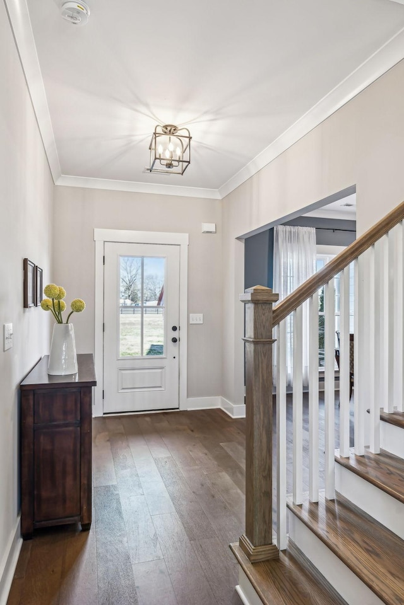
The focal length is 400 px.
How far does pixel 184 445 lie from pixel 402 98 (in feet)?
10.2

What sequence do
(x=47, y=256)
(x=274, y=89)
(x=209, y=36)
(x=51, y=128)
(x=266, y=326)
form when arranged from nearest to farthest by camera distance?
(x=266, y=326) → (x=209, y=36) → (x=274, y=89) → (x=51, y=128) → (x=47, y=256)

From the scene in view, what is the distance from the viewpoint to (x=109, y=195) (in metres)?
4.60

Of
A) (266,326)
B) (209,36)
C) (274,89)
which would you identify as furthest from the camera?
(274,89)

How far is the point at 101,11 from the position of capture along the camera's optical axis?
76.8 inches

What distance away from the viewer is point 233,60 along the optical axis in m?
2.35

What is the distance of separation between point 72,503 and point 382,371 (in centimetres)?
186

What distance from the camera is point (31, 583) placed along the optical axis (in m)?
1.88

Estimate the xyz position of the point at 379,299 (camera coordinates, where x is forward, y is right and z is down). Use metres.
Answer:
(1.96, 0.86, -0.01)

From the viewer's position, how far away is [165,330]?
4.77m

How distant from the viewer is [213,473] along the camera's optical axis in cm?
306

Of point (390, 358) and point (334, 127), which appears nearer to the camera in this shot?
point (390, 358)

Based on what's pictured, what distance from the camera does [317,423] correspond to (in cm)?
182

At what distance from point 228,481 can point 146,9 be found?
9.62ft

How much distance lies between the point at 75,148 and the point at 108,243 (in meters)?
1.18

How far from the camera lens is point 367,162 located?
240 centimetres

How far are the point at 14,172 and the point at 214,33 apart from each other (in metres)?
1.28

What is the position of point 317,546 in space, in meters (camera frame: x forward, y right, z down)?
(1.62, 0.46, 0.98)

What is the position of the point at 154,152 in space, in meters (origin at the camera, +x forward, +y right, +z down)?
(3.36, -0.40, -1.25)

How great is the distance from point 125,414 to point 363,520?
3380 millimetres

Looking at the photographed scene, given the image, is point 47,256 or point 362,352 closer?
point 362,352

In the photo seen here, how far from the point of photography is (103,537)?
225cm

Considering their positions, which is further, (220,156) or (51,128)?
(220,156)
